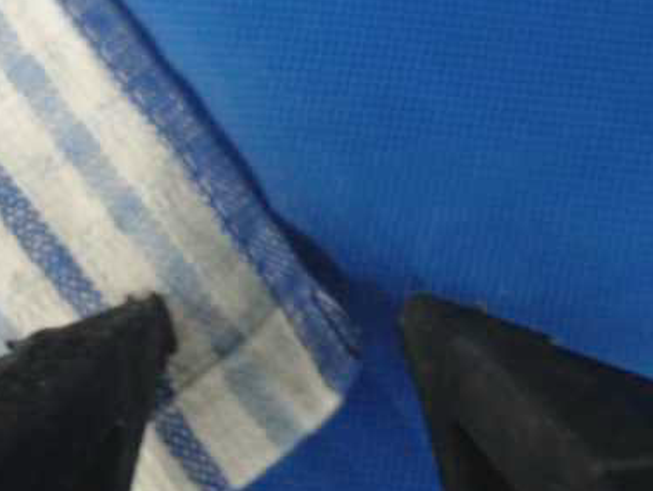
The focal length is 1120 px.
Under 100 millimeters from the camera, pixel 196,127? Answer: no
Pixel 270,71 is how far from the camera? (in millimetres) Answer: 156 millimeters
Give the depth of pixel 192,132 relative to the camera. (in millimetres) Answer: 159 millimeters
the depth at pixel 437,142? (in millimetres) Answer: 156 millimeters
If I'm looking through this camera, how far away is pixel 12,31? (in millimetres) Answer: 158 millimeters
